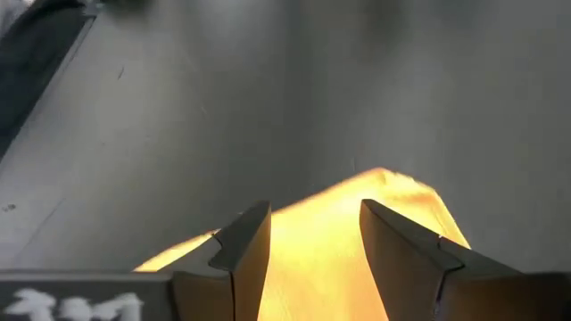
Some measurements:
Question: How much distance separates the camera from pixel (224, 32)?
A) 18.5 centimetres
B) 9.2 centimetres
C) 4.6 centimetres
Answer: A) 18.5 centimetres

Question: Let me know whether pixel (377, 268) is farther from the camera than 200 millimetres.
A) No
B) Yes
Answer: A) No

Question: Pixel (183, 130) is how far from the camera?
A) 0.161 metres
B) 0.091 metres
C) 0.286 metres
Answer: A) 0.161 metres

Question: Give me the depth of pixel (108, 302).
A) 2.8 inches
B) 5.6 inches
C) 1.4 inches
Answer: C) 1.4 inches

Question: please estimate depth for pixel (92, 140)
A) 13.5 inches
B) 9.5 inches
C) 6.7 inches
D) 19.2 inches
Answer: C) 6.7 inches

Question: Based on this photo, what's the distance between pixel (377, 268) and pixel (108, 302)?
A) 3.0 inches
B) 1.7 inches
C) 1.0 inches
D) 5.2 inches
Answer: A) 3.0 inches

